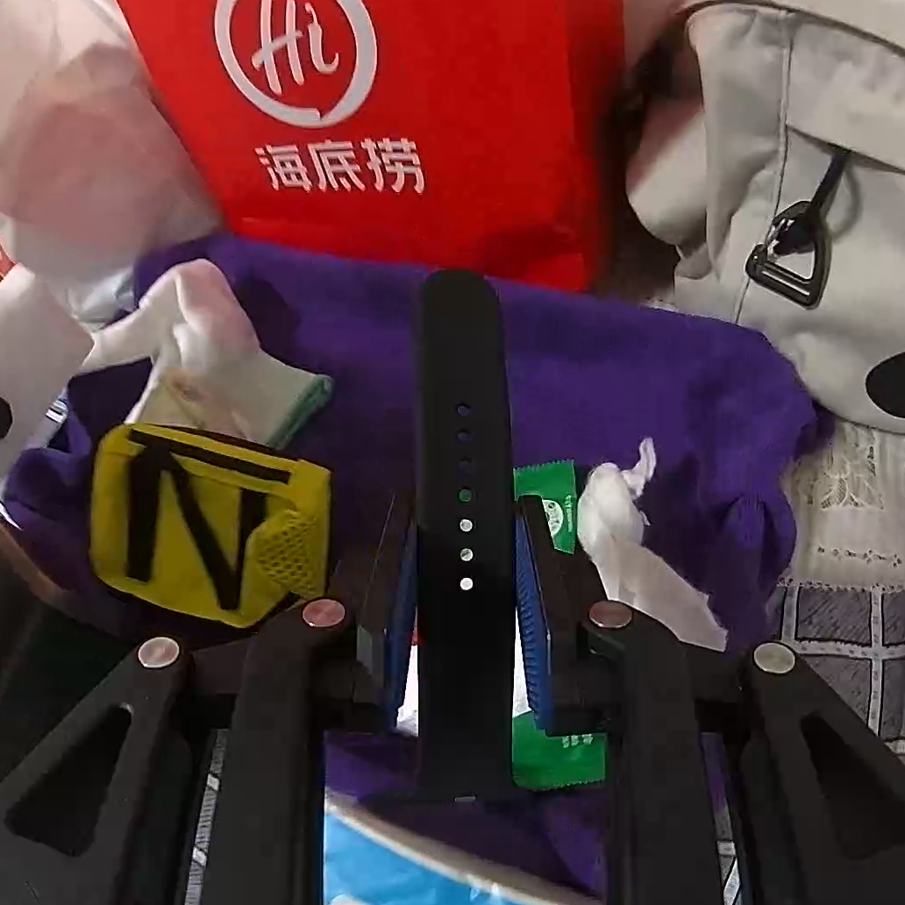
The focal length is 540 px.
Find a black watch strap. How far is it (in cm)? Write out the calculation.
Position in the image: (459, 479)
Edge pixels: (418, 535), (514, 536)
Size in the image = sqrt((514 - 418)^2 + (536 - 535)^2) = 96 px
True size ≈ 1.9 cm
Depth = focal length * true size / size in the image = 540 * 1.9 / 96 = 10.7 cm
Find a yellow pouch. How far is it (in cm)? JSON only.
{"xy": [211, 523], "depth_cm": 18.9}
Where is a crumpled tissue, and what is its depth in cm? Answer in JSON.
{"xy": [632, 549], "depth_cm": 17.1}
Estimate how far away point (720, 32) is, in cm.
15.1
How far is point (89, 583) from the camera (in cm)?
17.4
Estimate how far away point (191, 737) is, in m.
0.06
